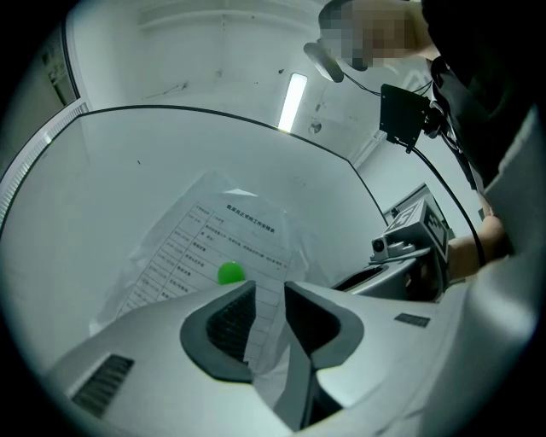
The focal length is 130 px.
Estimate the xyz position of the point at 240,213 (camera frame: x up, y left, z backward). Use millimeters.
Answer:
(6, 45, -177)

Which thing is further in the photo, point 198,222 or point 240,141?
point 240,141

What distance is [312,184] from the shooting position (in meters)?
0.30

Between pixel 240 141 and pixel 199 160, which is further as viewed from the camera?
pixel 240 141

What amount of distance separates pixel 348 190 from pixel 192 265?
448 millimetres

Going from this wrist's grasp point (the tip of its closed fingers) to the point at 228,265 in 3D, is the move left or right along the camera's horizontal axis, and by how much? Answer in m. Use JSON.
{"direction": "left", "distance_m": 0.058}

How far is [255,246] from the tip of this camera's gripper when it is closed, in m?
0.06

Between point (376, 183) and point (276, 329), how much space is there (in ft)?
10.52

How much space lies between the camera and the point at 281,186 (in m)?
0.25

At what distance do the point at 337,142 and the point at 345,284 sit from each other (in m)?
3.19

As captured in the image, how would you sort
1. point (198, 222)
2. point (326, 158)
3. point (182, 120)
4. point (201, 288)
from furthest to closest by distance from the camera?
point (326, 158) > point (182, 120) > point (198, 222) > point (201, 288)

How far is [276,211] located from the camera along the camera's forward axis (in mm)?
208

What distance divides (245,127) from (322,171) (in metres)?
0.26

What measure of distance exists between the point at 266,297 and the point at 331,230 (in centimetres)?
17.9

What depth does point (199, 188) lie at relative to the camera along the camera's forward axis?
17.0 centimetres

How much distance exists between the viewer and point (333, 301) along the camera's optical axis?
0.06 m

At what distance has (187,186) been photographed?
16.3 centimetres

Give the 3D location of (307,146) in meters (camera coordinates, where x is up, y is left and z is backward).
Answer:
(0.260, -0.127, -0.421)

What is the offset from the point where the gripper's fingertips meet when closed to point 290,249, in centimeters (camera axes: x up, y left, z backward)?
(0.8, -1.8, -7.2)

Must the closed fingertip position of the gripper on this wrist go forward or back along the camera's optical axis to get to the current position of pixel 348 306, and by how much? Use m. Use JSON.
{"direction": "back", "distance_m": 0.054}

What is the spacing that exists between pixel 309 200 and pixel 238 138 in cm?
21.9

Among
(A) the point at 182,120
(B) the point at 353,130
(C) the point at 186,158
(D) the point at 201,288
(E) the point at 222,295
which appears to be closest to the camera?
(E) the point at 222,295

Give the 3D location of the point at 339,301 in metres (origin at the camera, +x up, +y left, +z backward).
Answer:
(-0.049, -0.039, -0.062)

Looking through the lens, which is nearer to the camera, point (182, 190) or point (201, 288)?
point (201, 288)

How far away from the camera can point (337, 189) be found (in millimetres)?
346

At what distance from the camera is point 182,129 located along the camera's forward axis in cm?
21.7

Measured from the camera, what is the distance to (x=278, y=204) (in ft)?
0.71
